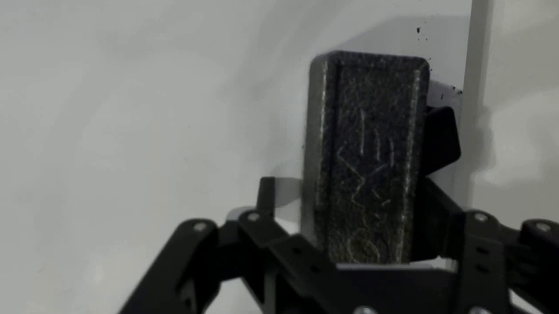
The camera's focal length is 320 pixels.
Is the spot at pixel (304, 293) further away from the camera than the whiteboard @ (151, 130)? No
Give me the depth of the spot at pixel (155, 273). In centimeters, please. I'd estimate 9.1 cm.
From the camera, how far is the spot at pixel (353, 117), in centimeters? Somewhere near 14.9 cm.
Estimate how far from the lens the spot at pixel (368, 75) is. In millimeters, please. 146 mm or so.
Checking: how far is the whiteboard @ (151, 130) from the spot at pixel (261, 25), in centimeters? Close to 7.3 cm.
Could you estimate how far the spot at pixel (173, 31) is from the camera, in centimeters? Maybe 14.8 cm.
